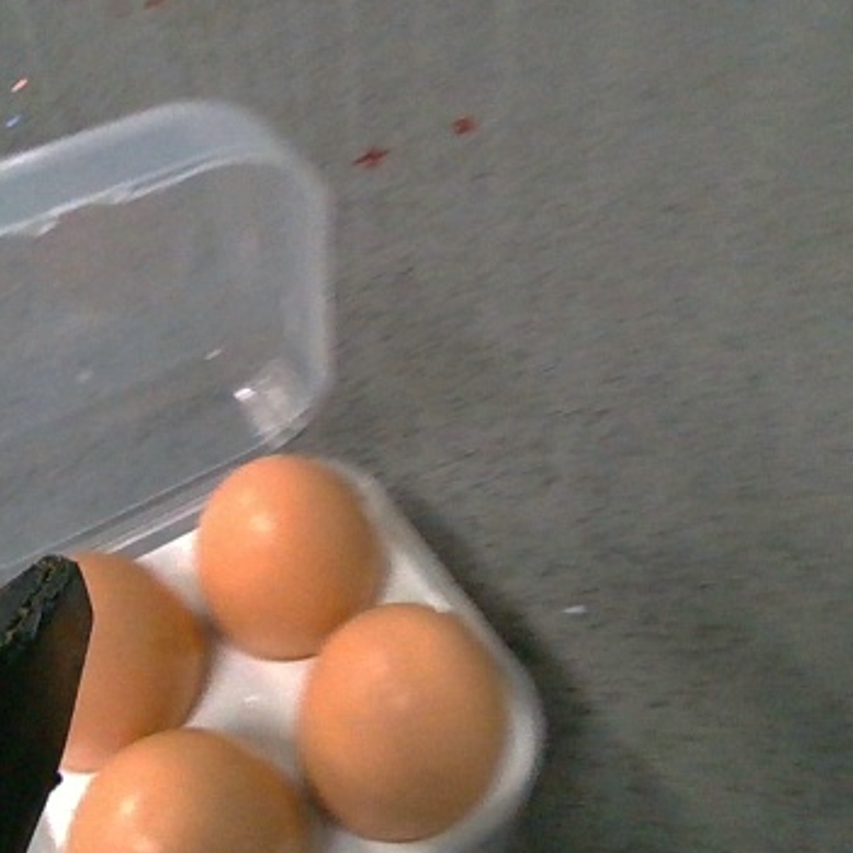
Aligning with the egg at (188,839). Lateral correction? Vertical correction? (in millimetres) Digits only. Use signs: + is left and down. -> 40, 74
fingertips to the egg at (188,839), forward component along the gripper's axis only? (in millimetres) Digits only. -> 21
